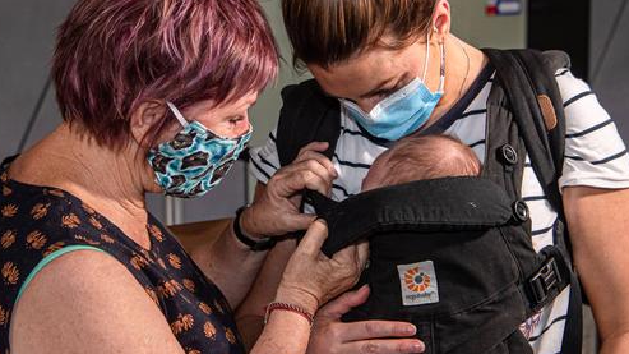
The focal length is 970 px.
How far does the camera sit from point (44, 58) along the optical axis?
12.1ft

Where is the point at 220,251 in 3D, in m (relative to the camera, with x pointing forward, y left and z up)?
(1.90, 0.19, -0.15)

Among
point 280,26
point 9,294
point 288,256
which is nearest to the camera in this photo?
point 9,294

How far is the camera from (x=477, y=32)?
15.0 feet

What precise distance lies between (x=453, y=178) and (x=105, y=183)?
53cm

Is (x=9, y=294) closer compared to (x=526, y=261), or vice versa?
(x=9, y=294)

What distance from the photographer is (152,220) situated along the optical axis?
5.45 feet

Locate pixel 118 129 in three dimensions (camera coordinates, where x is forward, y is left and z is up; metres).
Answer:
(1.42, 0.29, 0.07)

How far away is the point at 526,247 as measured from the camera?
5.00ft

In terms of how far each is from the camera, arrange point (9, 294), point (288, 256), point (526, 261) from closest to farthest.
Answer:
1. point (9, 294)
2. point (526, 261)
3. point (288, 256)

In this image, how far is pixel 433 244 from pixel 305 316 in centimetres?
23

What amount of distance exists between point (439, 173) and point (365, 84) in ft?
0.61

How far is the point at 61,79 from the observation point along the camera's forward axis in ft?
4.56

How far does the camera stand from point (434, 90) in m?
1.62

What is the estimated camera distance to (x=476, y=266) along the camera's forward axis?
1500mm

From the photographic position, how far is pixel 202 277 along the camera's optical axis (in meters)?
1.66

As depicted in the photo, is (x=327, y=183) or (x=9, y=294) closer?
(x=9, y=294)

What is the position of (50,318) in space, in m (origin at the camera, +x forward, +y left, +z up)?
(1.23, 0.34, -0.18)

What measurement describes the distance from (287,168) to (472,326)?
42cm

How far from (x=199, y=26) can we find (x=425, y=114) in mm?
442

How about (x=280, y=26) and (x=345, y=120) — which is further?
(x=280, y=26)

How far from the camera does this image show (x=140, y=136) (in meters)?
1.43

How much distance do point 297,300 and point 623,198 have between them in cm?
54
